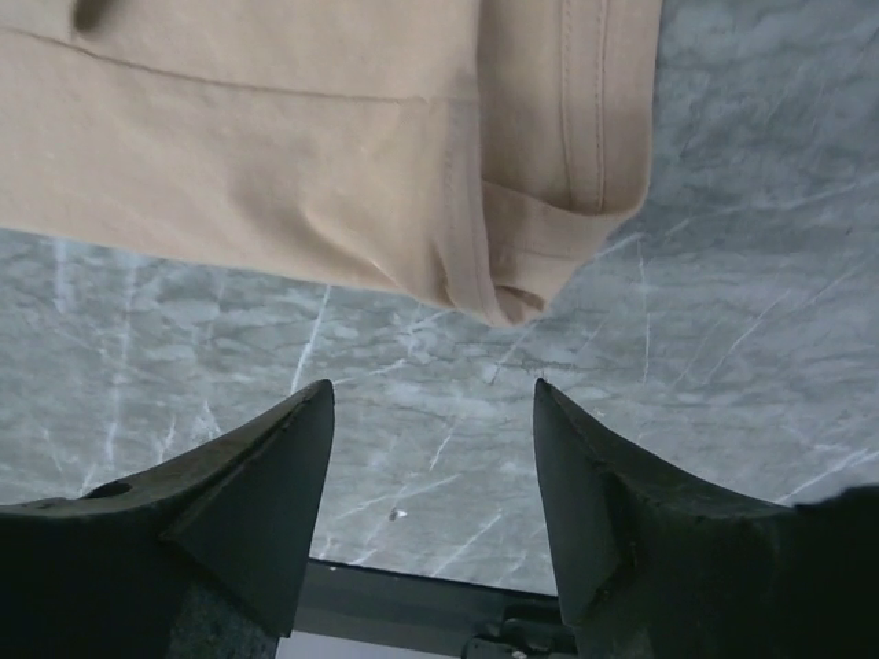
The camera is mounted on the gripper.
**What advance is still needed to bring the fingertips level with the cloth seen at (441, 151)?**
5.7 centimeters

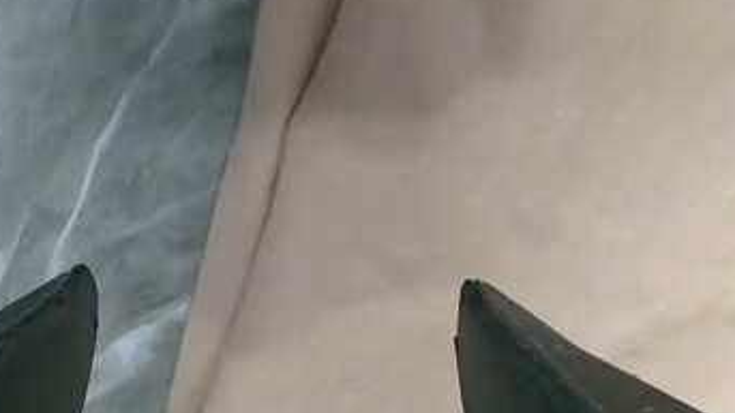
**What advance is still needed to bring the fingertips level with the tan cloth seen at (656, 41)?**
8.6 centimeters

